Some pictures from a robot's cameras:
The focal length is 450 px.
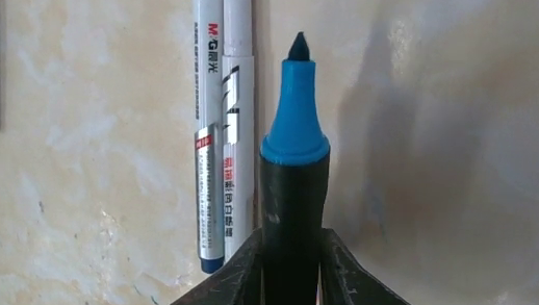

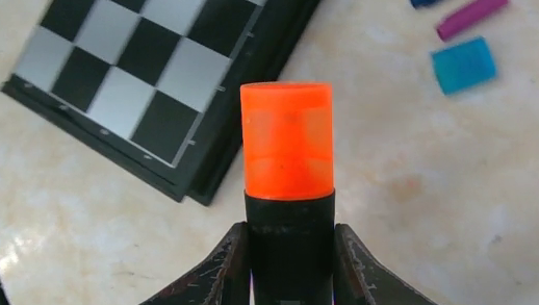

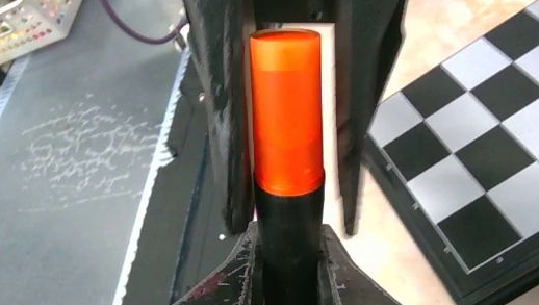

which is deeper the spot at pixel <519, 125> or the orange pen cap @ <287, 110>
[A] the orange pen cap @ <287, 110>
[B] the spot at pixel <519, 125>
[B] the spot at pixel <519, 125>
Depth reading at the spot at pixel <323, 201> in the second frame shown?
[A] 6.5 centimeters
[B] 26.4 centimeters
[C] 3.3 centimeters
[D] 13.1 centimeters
[D] 13.1 centimeters
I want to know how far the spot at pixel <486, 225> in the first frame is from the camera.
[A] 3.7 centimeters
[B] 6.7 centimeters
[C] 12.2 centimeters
[C] 12.2 centimeters
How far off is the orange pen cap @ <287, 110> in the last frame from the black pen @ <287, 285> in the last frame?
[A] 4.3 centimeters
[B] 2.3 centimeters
[A] 4.3 centimeters
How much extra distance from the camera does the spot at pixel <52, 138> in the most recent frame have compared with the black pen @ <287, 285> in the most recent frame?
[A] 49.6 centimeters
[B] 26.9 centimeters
[A] 49.6 centimeters
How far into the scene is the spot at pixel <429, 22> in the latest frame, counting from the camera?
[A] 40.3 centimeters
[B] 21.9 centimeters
[A] 40.3 centimeters
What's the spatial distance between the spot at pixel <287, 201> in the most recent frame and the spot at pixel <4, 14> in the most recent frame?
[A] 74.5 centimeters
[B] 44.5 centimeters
[A] 74.5 centimeters
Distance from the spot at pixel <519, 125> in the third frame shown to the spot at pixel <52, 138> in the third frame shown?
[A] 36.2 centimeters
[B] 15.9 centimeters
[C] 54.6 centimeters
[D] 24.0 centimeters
[C] 54.6 centimeters
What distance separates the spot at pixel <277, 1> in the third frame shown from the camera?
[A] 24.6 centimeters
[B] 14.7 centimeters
[B] 14.7 centimeters
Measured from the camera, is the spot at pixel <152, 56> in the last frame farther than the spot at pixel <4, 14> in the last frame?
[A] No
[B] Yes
[A] No
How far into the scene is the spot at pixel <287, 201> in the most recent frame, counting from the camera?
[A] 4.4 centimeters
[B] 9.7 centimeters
[B] 9.7 centimeters
